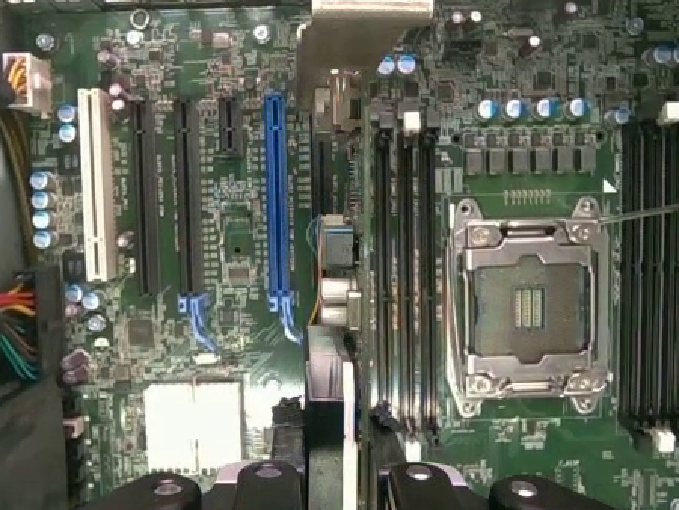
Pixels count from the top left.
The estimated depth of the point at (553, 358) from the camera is 11.2 in.
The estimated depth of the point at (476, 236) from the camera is 10.9 in.
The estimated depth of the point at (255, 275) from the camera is 10.9 in.
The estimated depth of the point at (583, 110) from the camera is 10.7 in.
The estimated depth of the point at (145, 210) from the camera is 10.6 in.
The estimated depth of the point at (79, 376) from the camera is 10.8 in.
